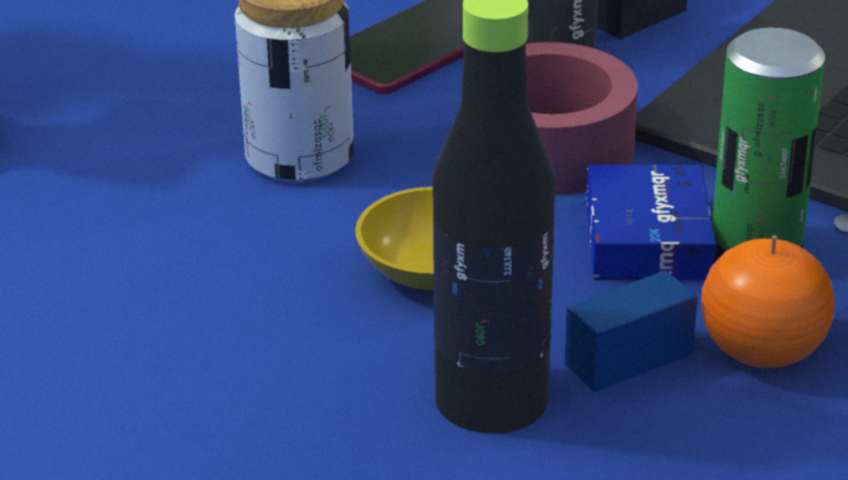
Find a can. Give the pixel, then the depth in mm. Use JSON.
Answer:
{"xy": [767, 137], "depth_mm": 1075}

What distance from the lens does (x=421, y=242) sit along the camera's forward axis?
1.152 m

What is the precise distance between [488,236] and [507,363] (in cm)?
7.8

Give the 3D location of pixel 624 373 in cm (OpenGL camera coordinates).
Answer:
(10.6, -7.1, -104.3)

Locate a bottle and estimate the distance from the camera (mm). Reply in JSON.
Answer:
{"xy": [493, 235], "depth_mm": 944}

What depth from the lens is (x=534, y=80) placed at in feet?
4.130

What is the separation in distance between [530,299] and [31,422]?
0.886 ft

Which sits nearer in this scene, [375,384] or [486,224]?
[486,224]

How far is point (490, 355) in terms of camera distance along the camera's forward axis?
98.4cm

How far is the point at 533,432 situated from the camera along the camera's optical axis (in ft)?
3.323

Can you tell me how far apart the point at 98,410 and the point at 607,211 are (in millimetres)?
314

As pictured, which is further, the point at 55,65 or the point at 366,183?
the point at 55,65

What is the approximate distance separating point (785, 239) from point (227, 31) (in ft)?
1.503

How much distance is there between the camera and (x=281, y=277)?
1.131 metres

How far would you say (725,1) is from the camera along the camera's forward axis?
141.1cm

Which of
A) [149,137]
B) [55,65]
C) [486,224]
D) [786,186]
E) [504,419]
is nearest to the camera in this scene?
[486,224]

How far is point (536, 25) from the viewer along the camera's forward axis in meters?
1.311

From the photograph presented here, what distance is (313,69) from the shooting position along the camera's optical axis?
116.8 cm

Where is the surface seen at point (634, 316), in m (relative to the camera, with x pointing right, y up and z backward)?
(0.110, -0.040, -1.028)
